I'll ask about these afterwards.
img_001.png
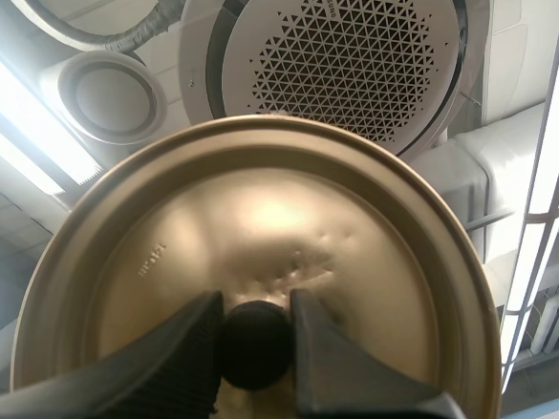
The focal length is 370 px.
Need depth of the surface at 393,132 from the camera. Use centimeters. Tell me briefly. 123.3 cm.
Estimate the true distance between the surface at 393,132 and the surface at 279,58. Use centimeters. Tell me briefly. They're about 46.0 cm apart.
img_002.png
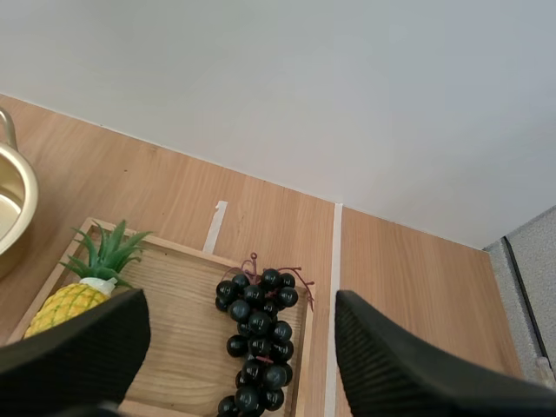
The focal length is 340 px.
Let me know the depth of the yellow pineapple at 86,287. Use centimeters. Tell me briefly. 28.5 cm or so.
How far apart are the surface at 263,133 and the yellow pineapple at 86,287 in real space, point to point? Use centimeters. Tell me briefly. Around 26.3 cm.
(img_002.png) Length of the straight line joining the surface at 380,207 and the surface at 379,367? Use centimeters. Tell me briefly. The distance is about 45.0 cm.
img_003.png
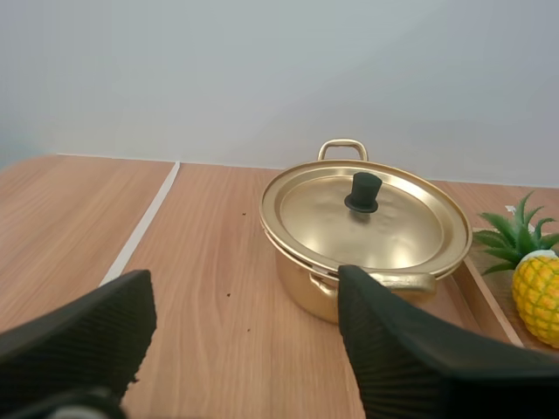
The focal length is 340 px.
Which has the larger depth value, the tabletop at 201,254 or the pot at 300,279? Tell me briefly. The tabletop is further away.
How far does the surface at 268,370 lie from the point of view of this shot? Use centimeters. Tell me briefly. Close to 24.0 cm.
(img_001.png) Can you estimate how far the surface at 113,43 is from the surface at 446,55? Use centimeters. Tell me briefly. ~101.0 cm
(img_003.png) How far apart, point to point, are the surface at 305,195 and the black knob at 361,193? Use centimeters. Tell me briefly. Approximately 5.3 cm.
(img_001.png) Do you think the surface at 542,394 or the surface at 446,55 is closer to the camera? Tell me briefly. That's the surface at 446,55.
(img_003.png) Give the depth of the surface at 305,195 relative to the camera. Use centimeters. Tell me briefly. That's 30.5 cm.
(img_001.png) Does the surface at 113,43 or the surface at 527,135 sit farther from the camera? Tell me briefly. The surface at 527,135 is the more distant one.
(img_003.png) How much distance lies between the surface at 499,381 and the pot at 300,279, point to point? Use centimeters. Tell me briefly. Around 20.7 cm.
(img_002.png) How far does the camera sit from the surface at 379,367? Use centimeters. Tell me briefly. That's 7.7 cm.
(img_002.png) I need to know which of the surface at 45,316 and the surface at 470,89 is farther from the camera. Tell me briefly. That would be the surface at 470,89.
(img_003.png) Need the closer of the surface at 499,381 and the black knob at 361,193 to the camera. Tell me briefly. the surface at 499,381
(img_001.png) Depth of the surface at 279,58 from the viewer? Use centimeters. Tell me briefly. Somewhere near 103.2 cm.
